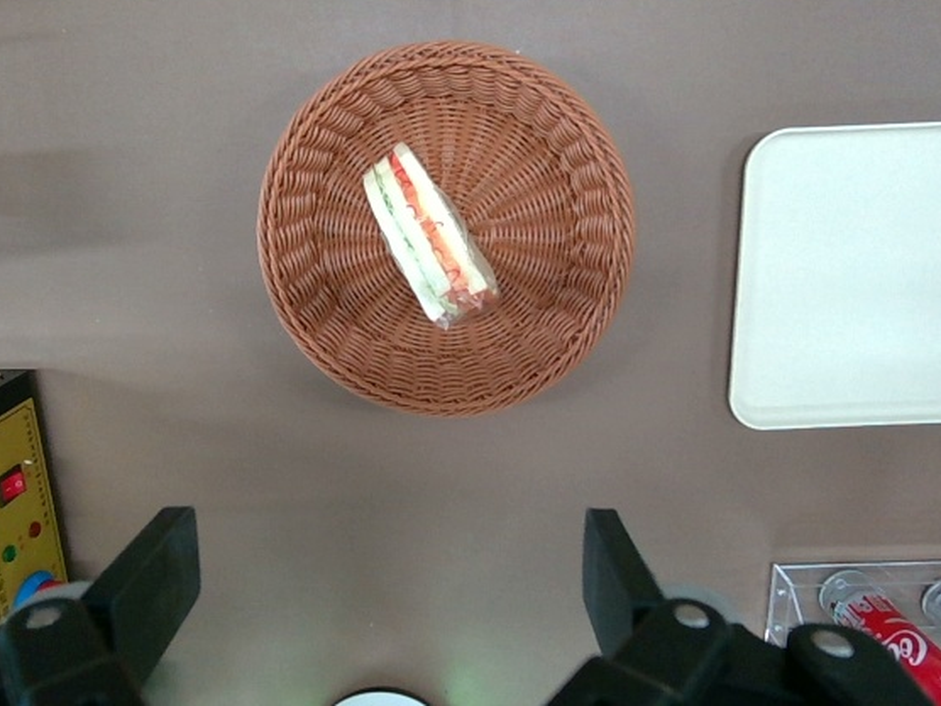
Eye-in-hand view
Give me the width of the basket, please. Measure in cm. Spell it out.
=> Twenty-nine centimetres.
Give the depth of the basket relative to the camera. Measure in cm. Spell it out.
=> Fifty-three centimetres.
